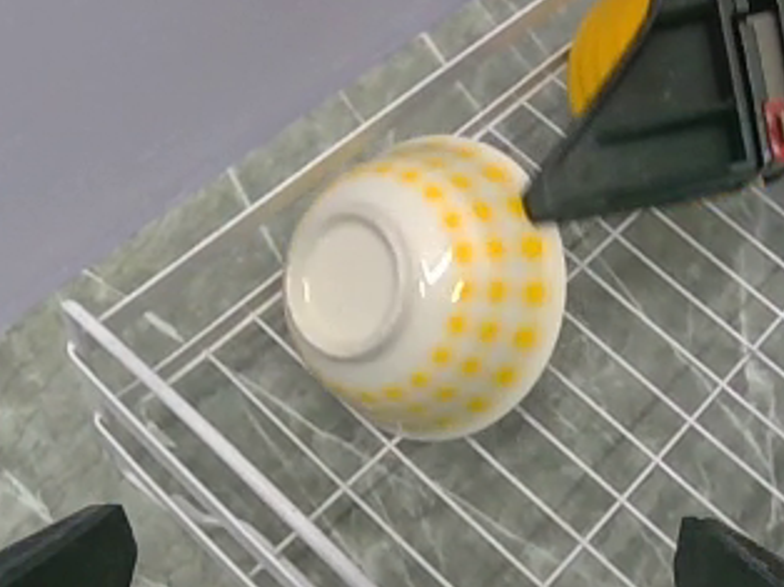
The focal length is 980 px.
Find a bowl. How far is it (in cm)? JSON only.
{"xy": [423, 286], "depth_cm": 33.9}
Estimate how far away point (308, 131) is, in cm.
52.3
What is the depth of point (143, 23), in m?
0.396
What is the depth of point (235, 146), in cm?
49.8
